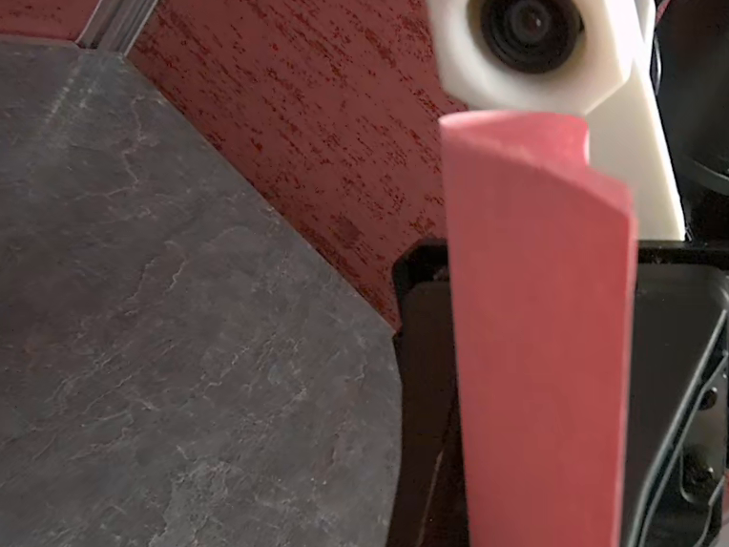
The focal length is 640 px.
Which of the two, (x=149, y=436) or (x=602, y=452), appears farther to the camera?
(x=149, y=436)

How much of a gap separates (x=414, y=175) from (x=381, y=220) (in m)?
0.070

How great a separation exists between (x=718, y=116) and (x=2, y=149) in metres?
0.621

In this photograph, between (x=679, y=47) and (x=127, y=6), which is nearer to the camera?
(x=679, y=47)

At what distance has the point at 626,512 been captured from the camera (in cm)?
9.9

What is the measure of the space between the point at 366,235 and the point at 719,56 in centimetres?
67.3

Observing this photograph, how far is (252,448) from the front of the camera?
571 millimetres

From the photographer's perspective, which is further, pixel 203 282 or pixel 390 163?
pixel 390 163

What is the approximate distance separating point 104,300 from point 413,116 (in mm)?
365

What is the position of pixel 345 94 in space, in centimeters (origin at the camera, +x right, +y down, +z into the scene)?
(-1.2, -19.7, 81.2)

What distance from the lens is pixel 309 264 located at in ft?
2.664

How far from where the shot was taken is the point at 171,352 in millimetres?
602

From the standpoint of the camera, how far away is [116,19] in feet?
2.901

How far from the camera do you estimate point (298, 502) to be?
553mm

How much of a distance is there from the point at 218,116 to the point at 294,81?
0.112 m

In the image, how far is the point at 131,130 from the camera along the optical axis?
2.618ft

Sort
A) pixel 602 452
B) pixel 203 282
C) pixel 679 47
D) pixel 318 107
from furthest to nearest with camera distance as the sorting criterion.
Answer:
1. pixel 318 107
2. pixel 203 282
3. pixel 679 47
4. pixel 602 452

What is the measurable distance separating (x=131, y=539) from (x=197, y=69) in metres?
0.571

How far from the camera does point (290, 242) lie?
819 mm

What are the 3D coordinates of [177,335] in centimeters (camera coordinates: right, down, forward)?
(-14.4, 5.0, 62.0)

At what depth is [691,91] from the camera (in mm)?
185

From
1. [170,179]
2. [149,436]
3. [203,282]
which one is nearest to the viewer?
[149,436]

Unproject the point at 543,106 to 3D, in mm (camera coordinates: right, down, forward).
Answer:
(36, -32, 127)
